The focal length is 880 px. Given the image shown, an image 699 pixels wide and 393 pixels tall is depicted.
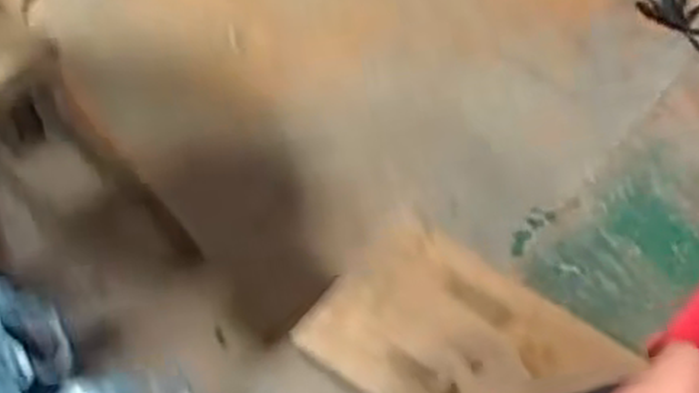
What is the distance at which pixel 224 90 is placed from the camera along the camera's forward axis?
153.6 cm

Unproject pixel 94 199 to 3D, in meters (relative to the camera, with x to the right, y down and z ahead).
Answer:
(-0.388, 0.006, 1.434)

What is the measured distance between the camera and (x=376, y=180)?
1.530 m

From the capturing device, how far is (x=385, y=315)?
66.0 cm

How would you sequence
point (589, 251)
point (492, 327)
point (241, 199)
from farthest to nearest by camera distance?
point (241, 199) → point (589, 251) → point (492, 327)

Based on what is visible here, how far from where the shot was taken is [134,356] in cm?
135.7

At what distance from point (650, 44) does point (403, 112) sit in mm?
515

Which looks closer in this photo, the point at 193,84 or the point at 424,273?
the point at 424,273

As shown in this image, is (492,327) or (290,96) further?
(290,96)

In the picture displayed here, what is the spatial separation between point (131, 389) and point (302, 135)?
1073 mm

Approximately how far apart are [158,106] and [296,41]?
0.865 feet

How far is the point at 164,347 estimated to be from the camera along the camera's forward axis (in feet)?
4.511

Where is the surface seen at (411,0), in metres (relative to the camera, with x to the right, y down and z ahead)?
(0.115, -0.359, 1.635)

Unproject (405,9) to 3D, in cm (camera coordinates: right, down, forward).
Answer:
(10.4, -34.1, 162.6)

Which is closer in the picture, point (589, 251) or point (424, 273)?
point (424, 273)

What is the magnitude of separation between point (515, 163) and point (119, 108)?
662 millimetres

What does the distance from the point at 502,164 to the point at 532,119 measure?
4.37 inches

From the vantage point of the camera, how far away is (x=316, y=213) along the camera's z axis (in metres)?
1.496

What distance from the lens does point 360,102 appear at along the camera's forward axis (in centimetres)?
157.4

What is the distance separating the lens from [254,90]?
5.090 feet

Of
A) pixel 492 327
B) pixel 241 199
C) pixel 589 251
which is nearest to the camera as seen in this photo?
pixel 492 327

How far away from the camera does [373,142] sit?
1.552m

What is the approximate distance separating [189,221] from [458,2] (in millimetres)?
640
